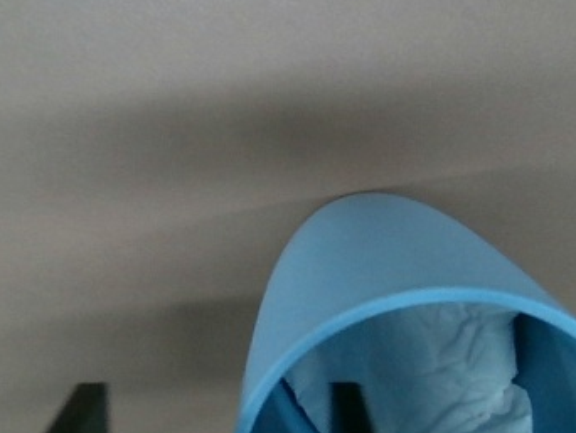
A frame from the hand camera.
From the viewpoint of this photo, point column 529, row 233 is 22 centimetres away.
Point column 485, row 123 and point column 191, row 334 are 12 centimetres apart.
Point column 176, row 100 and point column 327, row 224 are 6 centimetres apart.
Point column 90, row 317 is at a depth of 23 centimetres.
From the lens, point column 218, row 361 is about 23 centimetres away.
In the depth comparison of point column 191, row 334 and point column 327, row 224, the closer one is point column 327, row 224.
